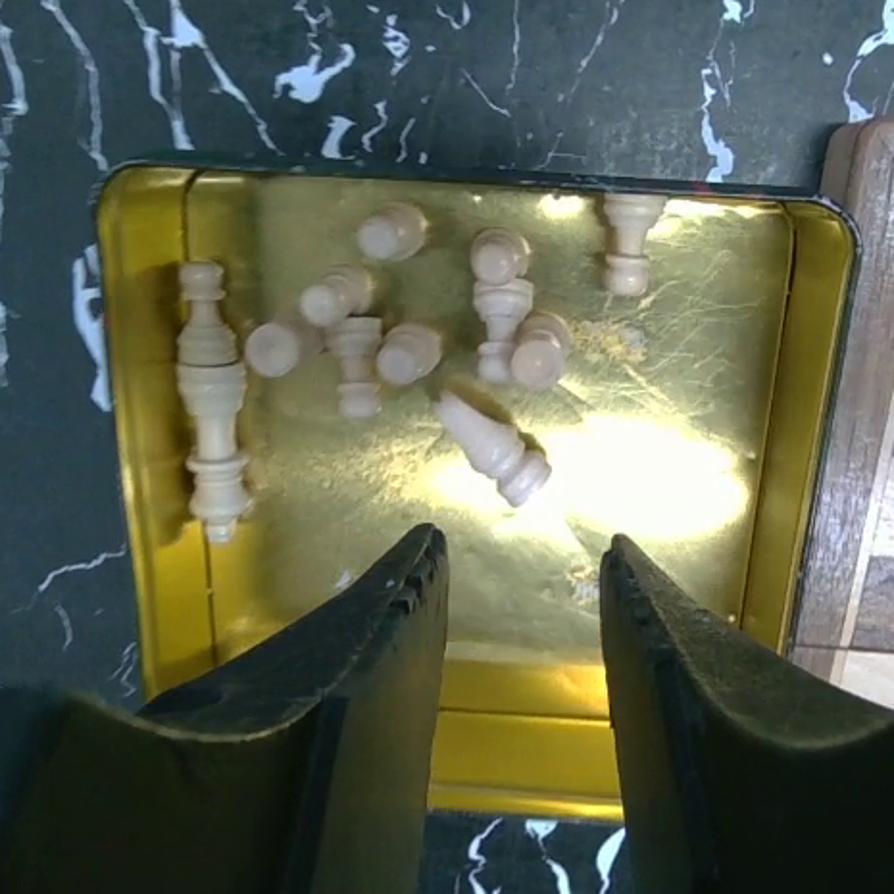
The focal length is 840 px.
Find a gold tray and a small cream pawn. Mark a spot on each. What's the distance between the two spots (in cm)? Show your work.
Gold tray: pixel (681, 418), depth ≈ 24.3 cm
Small cream pawn: pixel (498, 456), depth ≈ 23.2 cm
Difference across the image ≈ 5.4 cm
Depth difference = 24.3 - 23.2 = 1.1 cm
Total distance = √(difference across the image² + depth difference²) = √(5.4² + 1.1²) = 5.5 cm
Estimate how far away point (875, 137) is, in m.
0.200
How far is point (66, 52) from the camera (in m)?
0.221
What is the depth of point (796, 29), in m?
0.215
